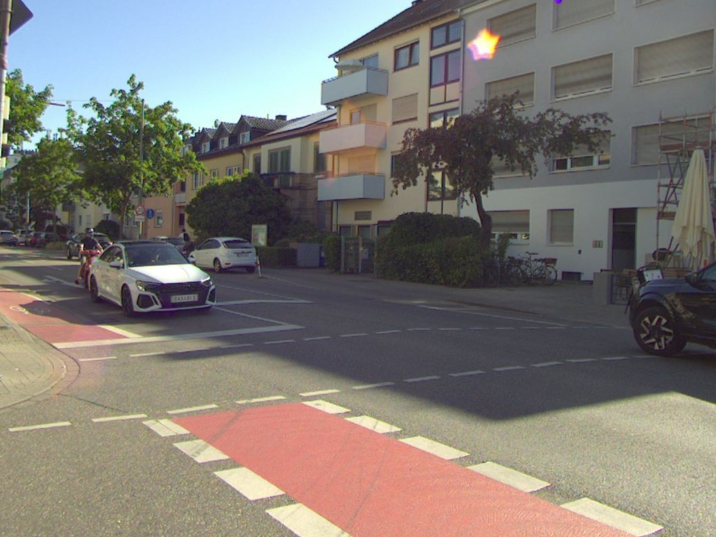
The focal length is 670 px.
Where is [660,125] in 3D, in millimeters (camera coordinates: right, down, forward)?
(10532, -4921, 25667)

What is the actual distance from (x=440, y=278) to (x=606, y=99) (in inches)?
380

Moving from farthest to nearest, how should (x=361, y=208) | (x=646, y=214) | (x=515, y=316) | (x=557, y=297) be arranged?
(x=361, y=208) > (x=646, y=214) > (x=557, y=297) > (x=515, y=316)

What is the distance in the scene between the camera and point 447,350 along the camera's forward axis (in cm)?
925

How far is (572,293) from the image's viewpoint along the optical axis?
2028 centimetres

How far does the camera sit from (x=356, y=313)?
12930 mm

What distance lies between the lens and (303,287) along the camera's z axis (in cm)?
1936

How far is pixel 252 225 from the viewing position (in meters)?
35.3

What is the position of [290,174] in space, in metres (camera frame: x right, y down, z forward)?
(-4.45, -5.84, 43.12)

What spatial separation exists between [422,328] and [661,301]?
135 inches

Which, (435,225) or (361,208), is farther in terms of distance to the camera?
(361,208)

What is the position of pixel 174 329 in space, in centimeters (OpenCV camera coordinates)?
(-309, 98, 1099)

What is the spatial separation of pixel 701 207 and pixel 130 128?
29.6 m

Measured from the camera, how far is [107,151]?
39.9 meters

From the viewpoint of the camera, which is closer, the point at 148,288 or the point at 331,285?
the point at 148,288

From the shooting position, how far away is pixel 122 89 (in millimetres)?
39066

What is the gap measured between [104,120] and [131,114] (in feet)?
6.79

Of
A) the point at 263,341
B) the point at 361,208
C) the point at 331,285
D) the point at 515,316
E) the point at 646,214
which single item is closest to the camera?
the point at 263,341

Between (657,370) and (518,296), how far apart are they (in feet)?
34.6

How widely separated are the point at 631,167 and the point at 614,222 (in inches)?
105

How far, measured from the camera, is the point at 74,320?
1173 cm

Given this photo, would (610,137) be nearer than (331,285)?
No

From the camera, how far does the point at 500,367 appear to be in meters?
8.35
